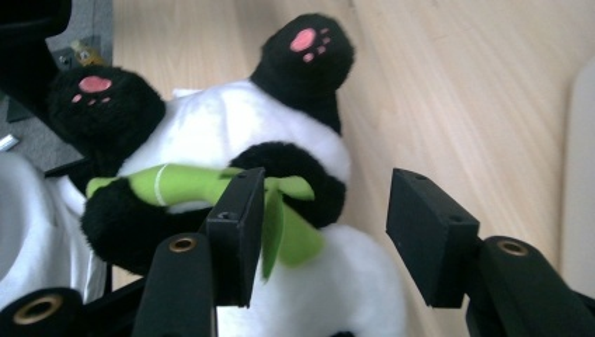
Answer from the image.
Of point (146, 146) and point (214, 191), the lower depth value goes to point (214, 191).
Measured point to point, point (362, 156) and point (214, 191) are 160 millimeters apart.
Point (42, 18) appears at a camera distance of 304 millimeters.
